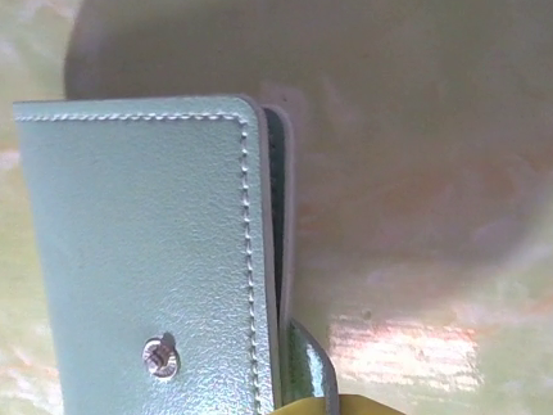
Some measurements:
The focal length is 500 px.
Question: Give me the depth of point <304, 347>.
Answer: 3.7 in

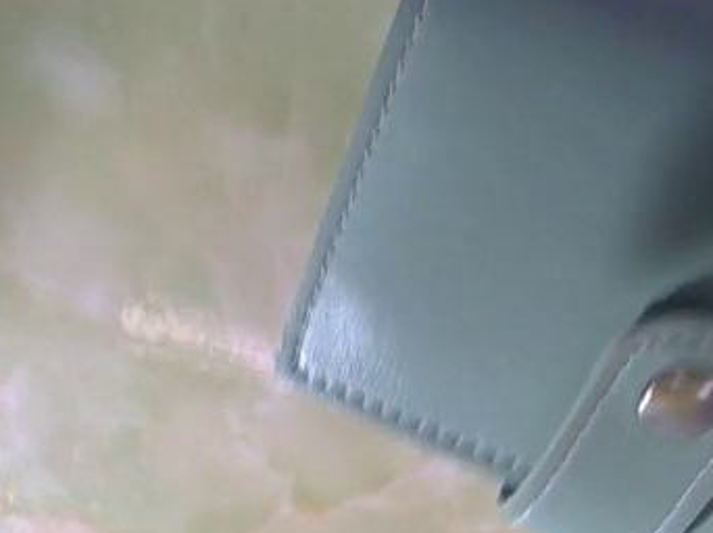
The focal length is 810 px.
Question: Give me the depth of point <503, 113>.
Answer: 3.9 in

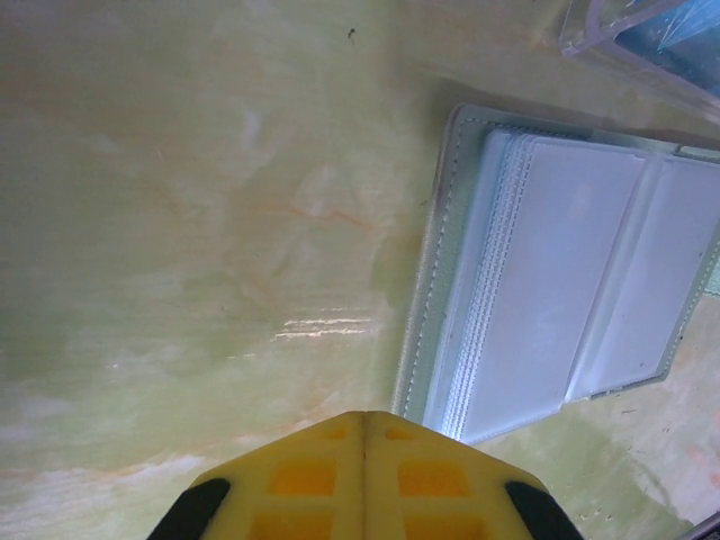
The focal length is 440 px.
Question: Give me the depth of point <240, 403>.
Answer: 4.3 in

